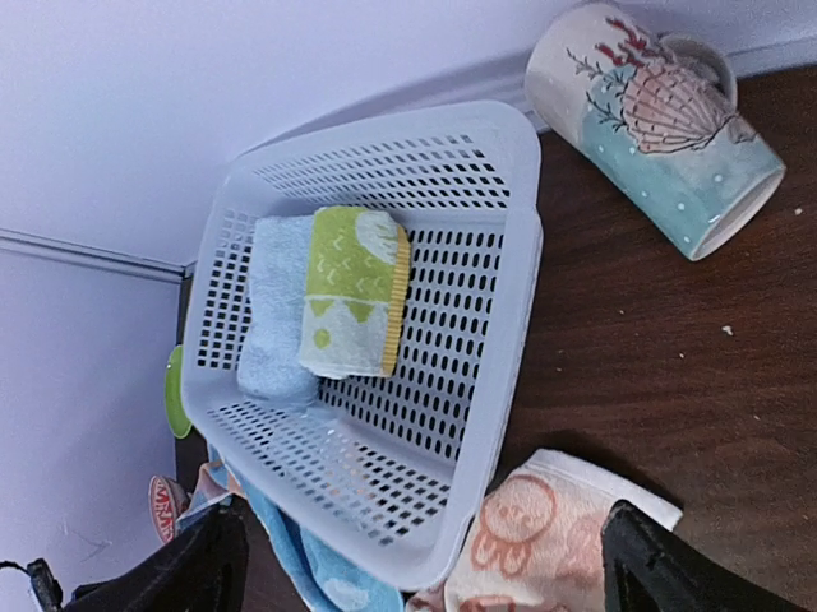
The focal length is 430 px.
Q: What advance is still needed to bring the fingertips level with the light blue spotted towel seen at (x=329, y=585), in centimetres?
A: Approximately 14.5 centimetres
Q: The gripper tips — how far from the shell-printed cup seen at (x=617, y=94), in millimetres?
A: Approximately 206 millimetres
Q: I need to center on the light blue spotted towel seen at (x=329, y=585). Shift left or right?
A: Left
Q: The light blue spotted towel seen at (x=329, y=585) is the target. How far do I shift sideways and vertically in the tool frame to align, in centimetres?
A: 8.2 centimetres to the left, then 29.5 centimetres down
